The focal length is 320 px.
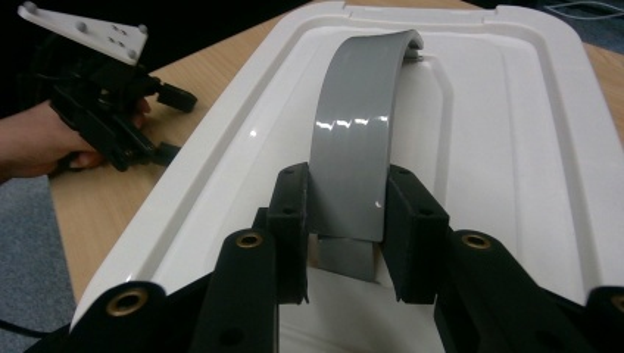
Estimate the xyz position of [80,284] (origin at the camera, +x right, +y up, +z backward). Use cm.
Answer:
(-18.8, -8.9, -25.9)

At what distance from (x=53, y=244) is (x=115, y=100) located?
1088mm

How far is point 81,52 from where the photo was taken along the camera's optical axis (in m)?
0.261

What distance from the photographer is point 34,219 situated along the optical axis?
114.1 centimetres

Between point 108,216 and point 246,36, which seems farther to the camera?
point 246,36

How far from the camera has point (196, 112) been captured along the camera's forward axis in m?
0.384

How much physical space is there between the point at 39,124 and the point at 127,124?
0.076 m

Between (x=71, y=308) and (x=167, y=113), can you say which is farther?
(x=71, y=308)

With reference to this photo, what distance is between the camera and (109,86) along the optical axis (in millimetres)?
265

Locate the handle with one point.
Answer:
(358, 147)

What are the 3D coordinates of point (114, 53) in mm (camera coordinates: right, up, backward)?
(-151, 94, -243)

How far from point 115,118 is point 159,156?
0.048m

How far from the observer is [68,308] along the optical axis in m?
0.925

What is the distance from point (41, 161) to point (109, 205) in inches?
2.80

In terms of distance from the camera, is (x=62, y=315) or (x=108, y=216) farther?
(x=62, y=315)

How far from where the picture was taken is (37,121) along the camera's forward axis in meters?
0.278

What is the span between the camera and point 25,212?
3.832 ft

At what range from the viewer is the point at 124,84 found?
273 millimetres
